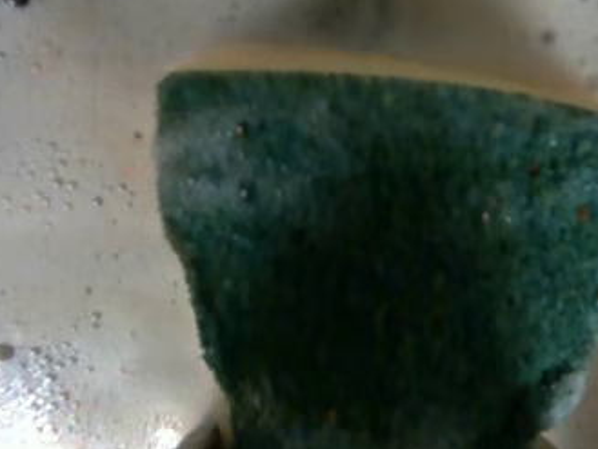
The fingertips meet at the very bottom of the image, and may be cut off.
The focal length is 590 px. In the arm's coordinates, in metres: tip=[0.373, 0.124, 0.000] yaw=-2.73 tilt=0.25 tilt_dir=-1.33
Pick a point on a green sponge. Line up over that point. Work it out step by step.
Green sponge: at (402, 269)
Going straight down, the gripper lands at: (359, 443)
Gap right in the picture ≈ 0.004 m
Gap up in the picture ≈ 0.034 m
Picture right, in the arm's axes = (cos(yaw), sin(yaw)) = (cos(-2.73), sin(-2.73)) = (-0.916, -0.400)
Picture up, in the arm's axes = (-sin(yaw), cos(yaw)) = (0.400, -0.916)
Move = gap right × picture right + gap up × picture up = 0.004 × (-0.916, -0.400) + 0.034 × (0.400, -0.916) = (0.010, -0.033) m
Goal = tip + move = (0.373, 0.124) + (0.010, -0.033) = (0.383, 0.091) m
Distance to move = √(0.010² + (-0.033)²) = 0.034 m
Lined up before the move (within 0.02 m)? 0.034 ≥ 0.02, so no
